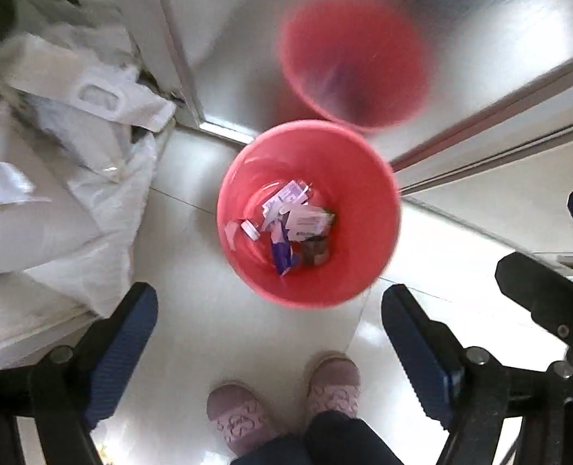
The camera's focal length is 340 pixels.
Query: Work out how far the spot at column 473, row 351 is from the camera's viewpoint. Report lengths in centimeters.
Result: 7.9 cm.
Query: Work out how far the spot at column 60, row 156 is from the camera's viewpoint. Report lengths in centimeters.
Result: 34.2 cm.
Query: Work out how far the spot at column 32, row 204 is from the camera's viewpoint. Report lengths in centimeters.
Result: 26.2 cm.
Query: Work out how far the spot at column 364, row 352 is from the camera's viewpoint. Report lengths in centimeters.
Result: 58.1 cm.
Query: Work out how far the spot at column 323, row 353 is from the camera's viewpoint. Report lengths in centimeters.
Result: 56.8 cm.
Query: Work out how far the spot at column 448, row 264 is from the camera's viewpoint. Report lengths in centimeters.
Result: 59.7 cm.
